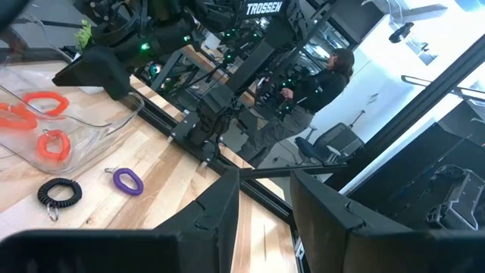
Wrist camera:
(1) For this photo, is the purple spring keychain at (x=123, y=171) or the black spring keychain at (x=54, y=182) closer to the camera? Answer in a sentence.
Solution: Looking at the purple spring keychain at (x=123, y=171) and the black spring keychain at (x=54, y=182), the camera sits closer to the black spring keychain.
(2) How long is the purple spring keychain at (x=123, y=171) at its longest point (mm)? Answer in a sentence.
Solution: Physically, the purple spring keychain at (x=123, y=171) is about 61mm in length.
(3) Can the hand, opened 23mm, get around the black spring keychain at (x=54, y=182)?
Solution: No
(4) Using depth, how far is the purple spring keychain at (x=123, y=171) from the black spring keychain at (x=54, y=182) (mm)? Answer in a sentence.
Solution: The purple spring keychain at (x=123, y=171) and the black spring keychain at (x=54, y=182) are 110mm apart.
